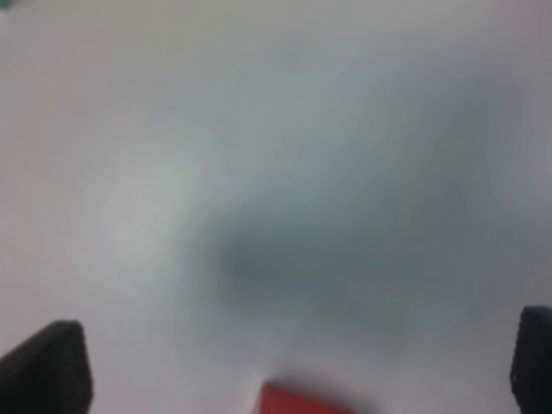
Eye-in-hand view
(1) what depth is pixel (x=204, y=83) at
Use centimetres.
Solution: About 20.0 cm.
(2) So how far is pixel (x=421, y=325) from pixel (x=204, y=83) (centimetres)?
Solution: About 12.7 cm.
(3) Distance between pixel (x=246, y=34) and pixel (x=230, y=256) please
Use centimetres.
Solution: About 8.5 cm.
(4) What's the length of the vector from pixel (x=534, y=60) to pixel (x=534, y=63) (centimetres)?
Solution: About 0.1 cm.
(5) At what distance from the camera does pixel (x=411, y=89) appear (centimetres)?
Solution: About 20.0 cm.
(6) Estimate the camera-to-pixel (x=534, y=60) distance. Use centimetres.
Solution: About 19.9 cm.
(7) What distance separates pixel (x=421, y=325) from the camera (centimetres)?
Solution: About 20.9 cm.
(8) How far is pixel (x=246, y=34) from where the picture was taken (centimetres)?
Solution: About 19.8 cm.
